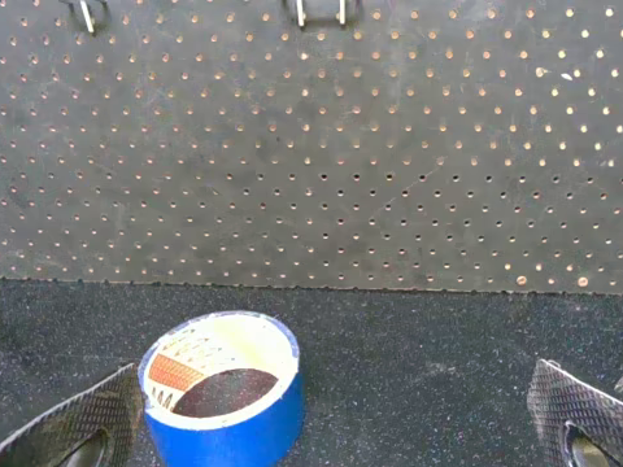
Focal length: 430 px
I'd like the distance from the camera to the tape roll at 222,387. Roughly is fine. 29 cm
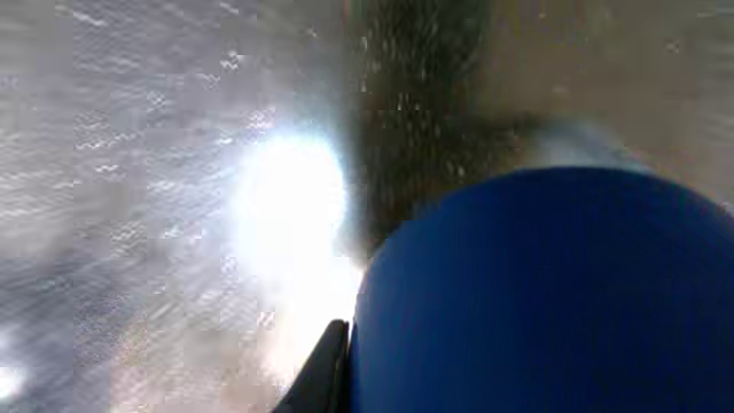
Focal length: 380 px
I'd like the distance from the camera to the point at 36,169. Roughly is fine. 12 cm
